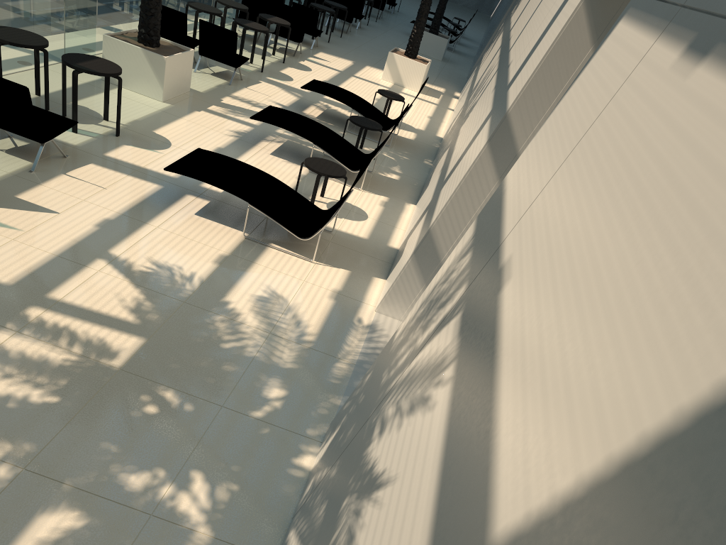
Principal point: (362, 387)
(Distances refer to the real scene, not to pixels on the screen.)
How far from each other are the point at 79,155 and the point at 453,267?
5.74 metres

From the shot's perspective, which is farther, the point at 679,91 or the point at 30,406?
the point at 30,406

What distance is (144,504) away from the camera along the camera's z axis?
150 inches

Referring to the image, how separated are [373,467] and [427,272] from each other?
12.3ft

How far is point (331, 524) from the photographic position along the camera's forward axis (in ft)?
9.37

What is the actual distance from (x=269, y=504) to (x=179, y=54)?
8.28 metres

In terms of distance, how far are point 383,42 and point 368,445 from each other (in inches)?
804

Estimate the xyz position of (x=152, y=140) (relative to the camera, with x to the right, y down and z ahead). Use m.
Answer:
(-2.80, -3.29, 8.24)

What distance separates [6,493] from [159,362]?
1.58 meters

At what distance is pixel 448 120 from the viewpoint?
1409 centimetres

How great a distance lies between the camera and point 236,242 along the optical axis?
6728 mm

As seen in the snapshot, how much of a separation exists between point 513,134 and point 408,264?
1.50 m

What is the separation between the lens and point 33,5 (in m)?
8.58

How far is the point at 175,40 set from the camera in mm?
11102

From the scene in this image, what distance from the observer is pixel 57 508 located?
3604mm

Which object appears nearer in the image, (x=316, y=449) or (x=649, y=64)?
(x=649, y=64)

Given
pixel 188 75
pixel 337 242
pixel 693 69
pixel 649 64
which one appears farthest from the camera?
pixel 188 75

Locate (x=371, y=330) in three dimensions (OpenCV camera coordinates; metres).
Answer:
(0.09, -0.57, 6.13)

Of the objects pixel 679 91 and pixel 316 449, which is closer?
pixel 679 91

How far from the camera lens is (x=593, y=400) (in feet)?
4.08

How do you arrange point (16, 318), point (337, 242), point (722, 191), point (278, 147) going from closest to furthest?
1. point (722, 191)
2. point (16, 318)
3. point (337, 242)
4. point (278, 147)

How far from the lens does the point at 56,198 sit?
635cm

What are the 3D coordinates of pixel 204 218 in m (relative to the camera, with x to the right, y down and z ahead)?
(-1.78, -1.89, 6.94)
